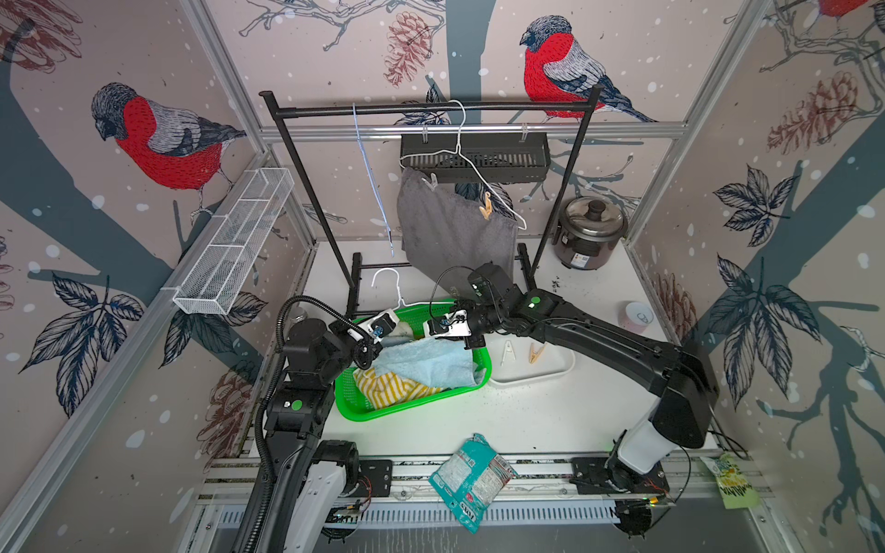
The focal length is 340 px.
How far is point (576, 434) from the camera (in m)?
0.823
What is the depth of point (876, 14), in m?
0.508
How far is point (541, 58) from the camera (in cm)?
84.1
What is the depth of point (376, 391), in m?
0.811
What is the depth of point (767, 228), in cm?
68.8
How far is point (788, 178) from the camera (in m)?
0.642
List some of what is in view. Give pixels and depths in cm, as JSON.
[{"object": "yellow striped towel", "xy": [381, 388], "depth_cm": 81.8}, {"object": "black clothes rack", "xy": [586, 102], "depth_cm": 66.6}, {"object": "beige clothespin grey towel", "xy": [433, 184], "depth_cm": 81.8}, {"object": "white wire mesh shelf", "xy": [211, 281], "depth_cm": 71.9}, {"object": "silver rice cooker", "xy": [590, 228], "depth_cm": 100.5}, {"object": "orange clothespin on grey towel", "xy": [486, 211], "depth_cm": 75.5}]
